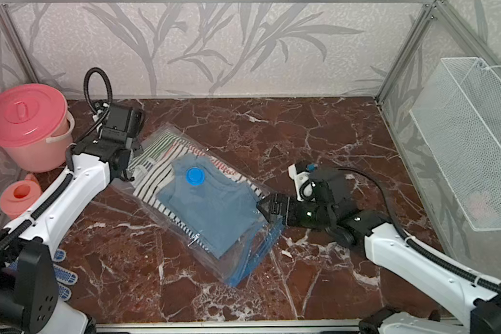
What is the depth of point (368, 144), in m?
1.115
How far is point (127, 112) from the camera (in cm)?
66.7
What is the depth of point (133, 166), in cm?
102.3
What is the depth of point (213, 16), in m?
1.036
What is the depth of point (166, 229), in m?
0.923
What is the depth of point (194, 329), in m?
0.789
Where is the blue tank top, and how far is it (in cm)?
(219, 210), 91.8 cm
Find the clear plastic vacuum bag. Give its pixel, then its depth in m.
(208, 204), 0.916 m
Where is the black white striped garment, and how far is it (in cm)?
(146, 181), 98.7 cm
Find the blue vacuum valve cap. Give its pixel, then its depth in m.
(195, 176), 0.965 m
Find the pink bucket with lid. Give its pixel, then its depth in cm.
(34, 122), 91.5 cm
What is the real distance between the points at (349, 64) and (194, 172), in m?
0.645
